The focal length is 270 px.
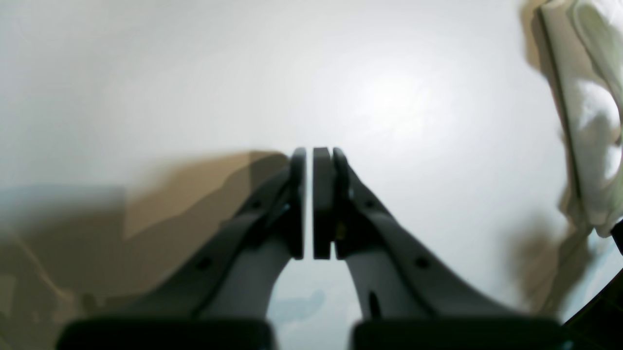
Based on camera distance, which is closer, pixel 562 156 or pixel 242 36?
pixel 242 36

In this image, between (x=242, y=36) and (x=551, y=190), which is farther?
(x=551, y=190)

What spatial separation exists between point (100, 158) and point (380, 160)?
0.14 meters

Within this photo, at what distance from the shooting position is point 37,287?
0.12m

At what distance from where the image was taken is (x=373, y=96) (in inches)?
6.04

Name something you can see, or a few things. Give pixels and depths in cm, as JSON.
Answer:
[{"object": "shirt", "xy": [591, 121], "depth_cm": 20.6}]

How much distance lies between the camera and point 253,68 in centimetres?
13.0

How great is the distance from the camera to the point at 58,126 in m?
0.11

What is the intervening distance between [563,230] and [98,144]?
34.5cm

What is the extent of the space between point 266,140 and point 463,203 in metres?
0.15

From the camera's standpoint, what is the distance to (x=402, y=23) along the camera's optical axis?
15.3cm

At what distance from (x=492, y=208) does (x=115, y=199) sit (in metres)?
0.24

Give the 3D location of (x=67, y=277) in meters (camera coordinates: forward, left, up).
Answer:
(0.120, 0.115, -0.046)

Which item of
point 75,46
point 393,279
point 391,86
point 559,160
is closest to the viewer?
point 393,279

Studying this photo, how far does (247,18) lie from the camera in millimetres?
125

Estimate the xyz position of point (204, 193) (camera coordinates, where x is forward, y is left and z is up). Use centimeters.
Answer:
(13.2, 5.6, -0.8)

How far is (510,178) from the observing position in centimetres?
20.2

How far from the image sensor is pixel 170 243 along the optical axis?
13.1cm
